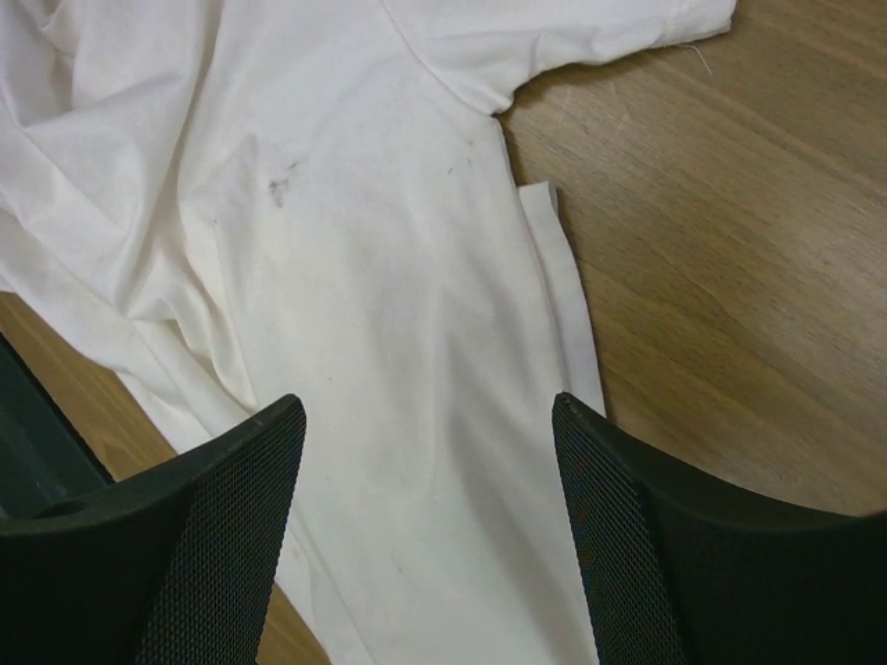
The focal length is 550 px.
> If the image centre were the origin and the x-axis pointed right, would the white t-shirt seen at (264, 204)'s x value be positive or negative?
Negative
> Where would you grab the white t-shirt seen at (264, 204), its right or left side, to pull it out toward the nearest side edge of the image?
Left
